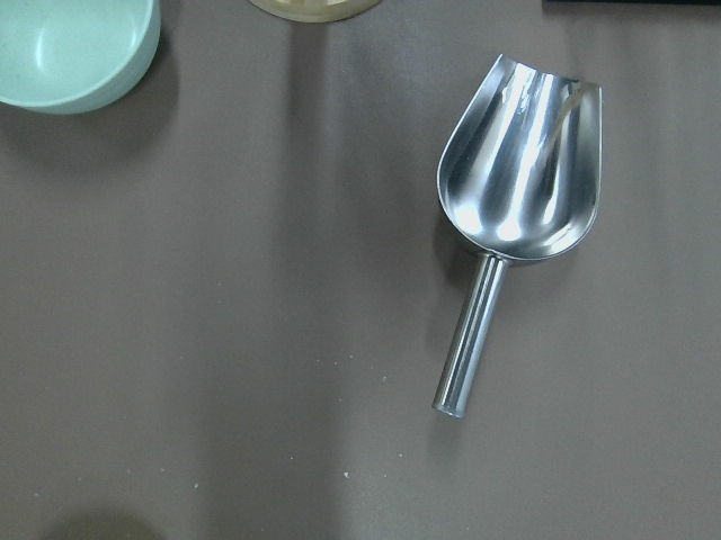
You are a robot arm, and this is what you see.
Using depth, how far is point x=483, y=356 from point x=335, y=498? No need to be exact. 133 mm
What's the distance from my viewpoint to point x=483, y=356? No need to be exact. 339 mm
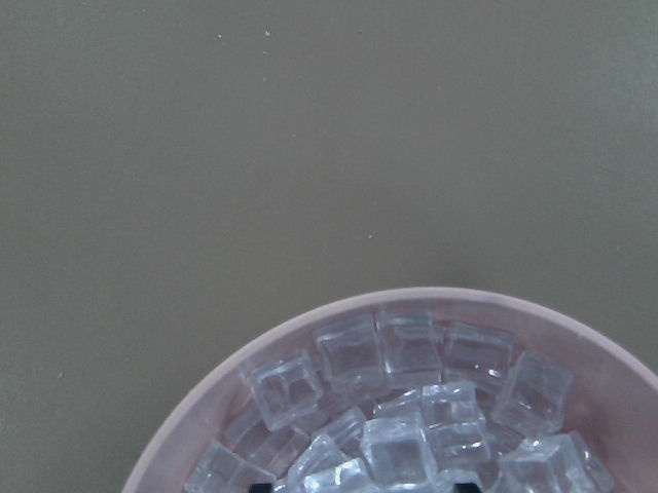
Using depth, how far is point x=79, y=102 from point x=95, y=146? No need to be exact. 25 mm
What's the distance from my viewpoint to point x=79, y=102? No need to be exact. 246 mm
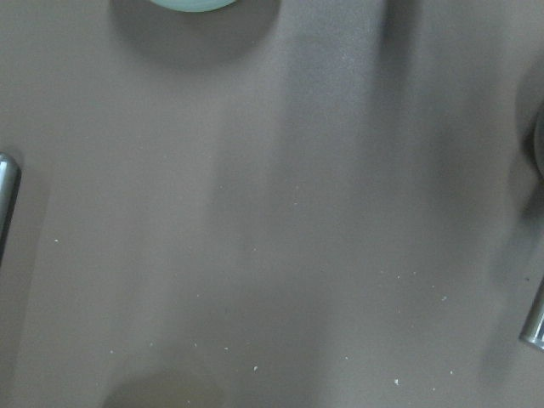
Using depth, how far is point x=25, y=369 from point x=355, y=263? No need to be exact. 260 mm
What's the distance from my viewpoint to point x=25, y=369? No need to be exact. 296 mm
